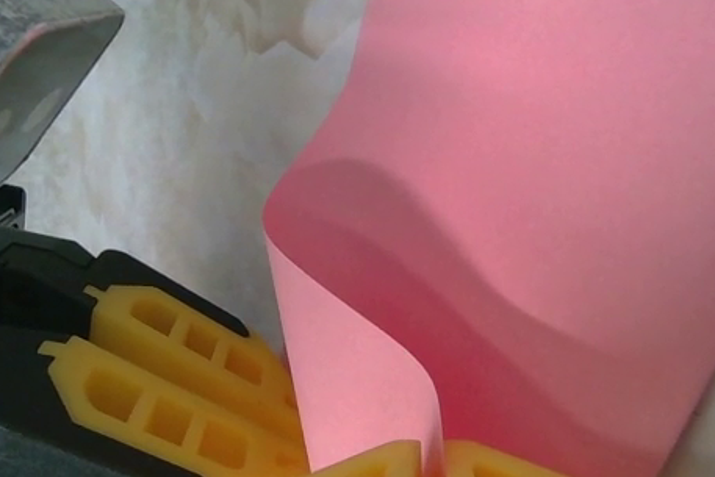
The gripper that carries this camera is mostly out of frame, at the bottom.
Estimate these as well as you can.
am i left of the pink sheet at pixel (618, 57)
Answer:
yep
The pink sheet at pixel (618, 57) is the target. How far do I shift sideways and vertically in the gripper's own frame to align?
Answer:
27 mm to the right, then 57 mm up
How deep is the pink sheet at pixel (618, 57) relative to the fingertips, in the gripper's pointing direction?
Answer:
approximately 24 mm
